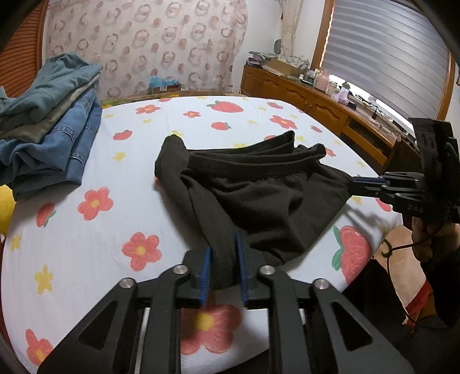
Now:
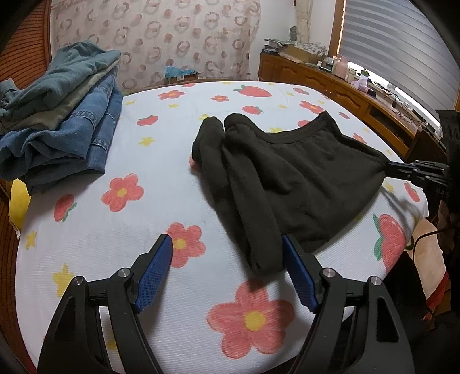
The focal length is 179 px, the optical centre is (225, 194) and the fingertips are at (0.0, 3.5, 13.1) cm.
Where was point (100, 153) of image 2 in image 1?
[78, 166]
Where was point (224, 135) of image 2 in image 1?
[184, 155]
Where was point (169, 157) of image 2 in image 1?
[137, 173]
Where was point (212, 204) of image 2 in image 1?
[171, 218]
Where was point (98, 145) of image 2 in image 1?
[76, 158]
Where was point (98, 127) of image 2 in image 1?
[77, 141]
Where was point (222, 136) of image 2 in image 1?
[182, 156]
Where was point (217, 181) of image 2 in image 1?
[176, 197]
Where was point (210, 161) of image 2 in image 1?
[171, 179]
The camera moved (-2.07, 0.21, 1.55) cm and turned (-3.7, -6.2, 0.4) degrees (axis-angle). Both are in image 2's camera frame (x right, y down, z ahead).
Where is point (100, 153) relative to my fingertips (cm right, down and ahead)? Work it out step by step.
Match in image 1: (78, 166)
Lens distortion: too large to triangulate
Depth by eye ~ 14.9 cm
Right of the camera ~ -13.0 cm
Down from the camera ~ -4.3 cm
From the fingertips = (right, down, depth) - fingertips = (-13.0, -4.3, 14.9) - (0.0, 3.5, 13.1) = (-13.0, -7.8, 1.8) cm
If I closed now, would that point be between the fingertips? no
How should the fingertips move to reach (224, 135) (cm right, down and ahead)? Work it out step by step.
Match in image 1: (184, 155)
Lens distortion: small
Without the rotation = (184, 155) rotated by (3.7, 6.2, -0.4) degrees = (203, 144)
Parallax in x = 203 - 224 = -21 px
Pixels from centre = 203 - 225 = -22 px
Depth = (focal length * move right - pixels from centre * move ahead) / parallax = (179 * (-2.07) - (-22) * 1.55) / (-21) = (-370.53 - (-34.1)) / (-21) = -336.43 / (-21) = 16.0 cm
Right of the camera ~ -0.1 cm
Down from the camera ~ -5.5 cm
From the fingertips = (right, down, depth) - fingertips = (-0.1, -5.5, 16.0) - (0.0, 3.5, 13.1) = (-0.1, -9.0, 2.9) cm
If I closed now, would that point be between the fingertips? no
